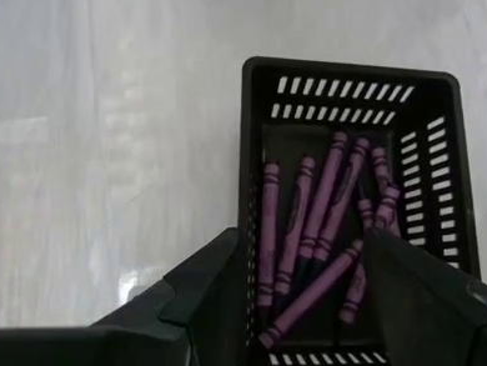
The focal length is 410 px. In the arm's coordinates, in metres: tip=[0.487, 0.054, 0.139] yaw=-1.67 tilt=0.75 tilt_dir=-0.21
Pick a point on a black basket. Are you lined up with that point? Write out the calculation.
Black basket: at (432, 149)
Spot straight below the gripper: (266, 294)
Error right in the image ≈ 0.088 m
Error up in the image ≈ 0.073 m
Image right, in the arm's axes = (cos(yaw), sin(yaw)) = (cos(-1.67), sin(-1.67)) = (-0.099, -0.995)
Image up, in the arm's axes = (-sin(yaw), cos(yaw)) = (0.995, -0.099)
Move = error right × image right + error up × image up = 0.088 × (-0.099, -0.995) + 0.073 × (0.995, -0.099) = (0.064, -0.095) m
Target = tip + move = (0.487, 0.054) + (0.064, -0.095) = (0.551, -0.041) m
Length of the move = √(0.064² + (-0.095)²) = 0.115 m
Lined up (within 0.02 m)? 0.115 ≥ 0.02, so no
